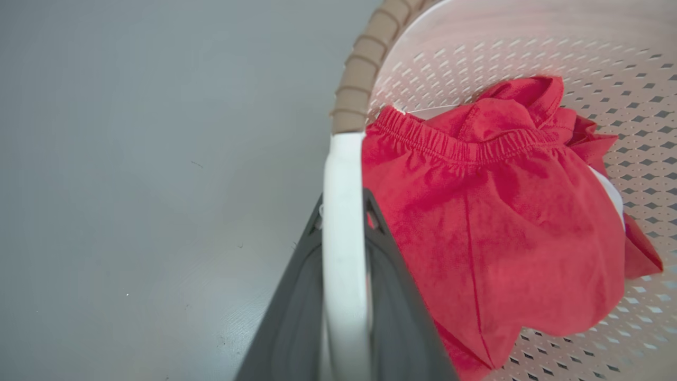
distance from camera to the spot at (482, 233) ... 13.0 cm.
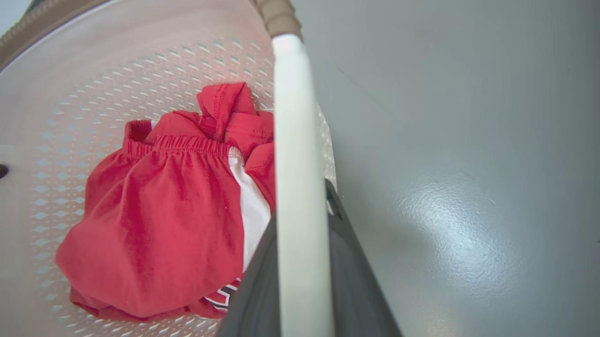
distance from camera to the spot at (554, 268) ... 16.3 cm.
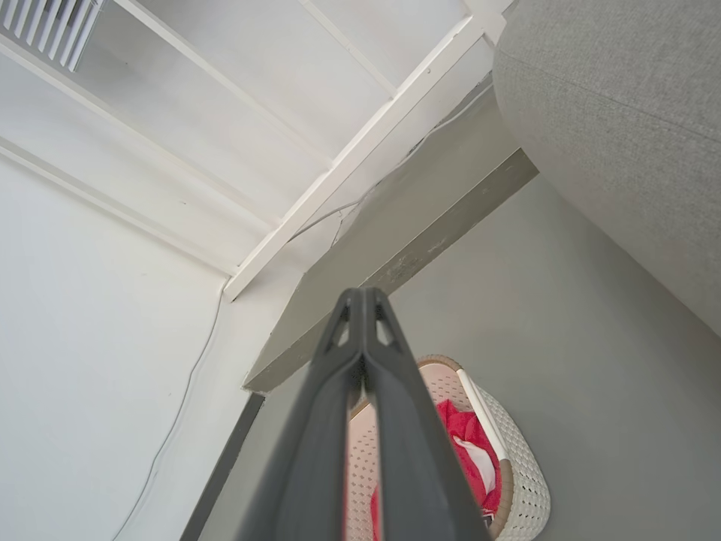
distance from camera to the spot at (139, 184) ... 84.2 cm.
